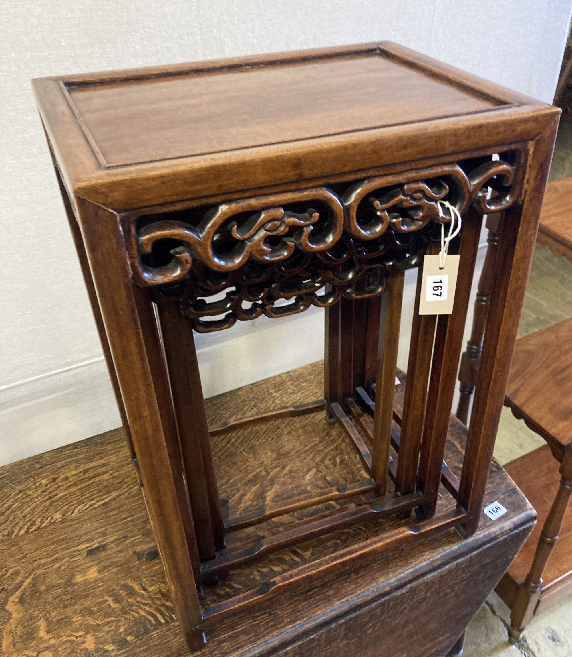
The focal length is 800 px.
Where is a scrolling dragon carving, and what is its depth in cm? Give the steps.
Location: (305, 241)
Opposite edges: (137, 284), (518, 185)
Apparent size = sqrt((518 - 137)^2 + (284 - 185)^2) = 394 px
Actual size: about 35.5 cm
Distance = focal length * actual size / apparent size = 800 * 35.5 / 394 = 72.1 cm
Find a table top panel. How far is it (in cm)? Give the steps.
Location: (273, 124)
Opposite edges: (48, 140), (556, 108)
Apparent size = sqrt((556 - 48)^2 + (140 - 108)^2) = 509 px
Actual size: about 45.9 cm
Distance = focal length * actual size / apparent size = 800 * 45.9 / 509 = 72.1 cm
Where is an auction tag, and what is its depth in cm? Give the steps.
Location: (438, 285)
Opposite edges: (433, 314), (447, 255)
Apparent size = sqrt((447 - 433)^2 + (314 - 255)^2) = 61 px
Actual size: about 6.0 cm
Distance = focal length * actual size / apparent size = 800 * 6.0 / 61 = 78.7 cm
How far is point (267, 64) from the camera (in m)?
0.90
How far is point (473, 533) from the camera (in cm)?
100.7
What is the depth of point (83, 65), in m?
1.03
